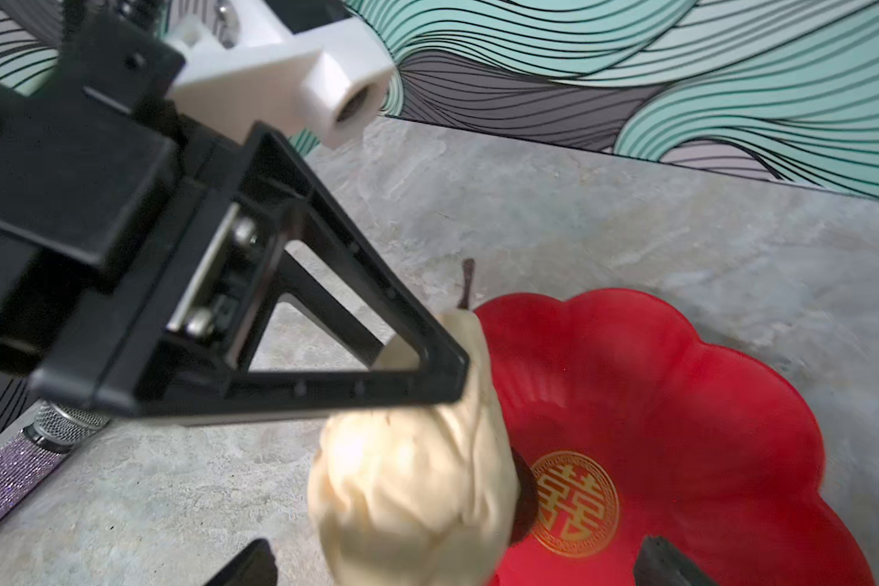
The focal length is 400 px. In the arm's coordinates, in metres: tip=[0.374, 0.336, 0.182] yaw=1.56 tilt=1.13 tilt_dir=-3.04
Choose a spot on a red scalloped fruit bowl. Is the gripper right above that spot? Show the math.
Red scalloped fruit bowl: at (668, 439)
Going straight down, the gripper lands at: (450, 559)
Error right in the picture ≈ 0.104 m
Error up in the picture ≈ 0.085 m
Picture right, in the arm's axes = (cos(yaw), sin(yaw)) = (cos(1.56), sin(1.56)) = (0.011, 1.000)
Picture up, in the arm's axes = (-sin(yaw), cos(yaw)) = (-1.000, 0.011)
Move = error right * picture right + error up * picture up = 0.104 * (0.011, 1.000) + 0.085 * (-1.000, 0.011) = (-0.084, 0.105) m
New position = tip + move = (0.374, 0.336) + (-0.084, 0.105) = (0.290, 0.441) m
Length of the move = sqrt((-0.084)^2 + 0.105^2) = 0.134 m
Lined up (within 0.02 m)? 0.134 >= 0.02, so no
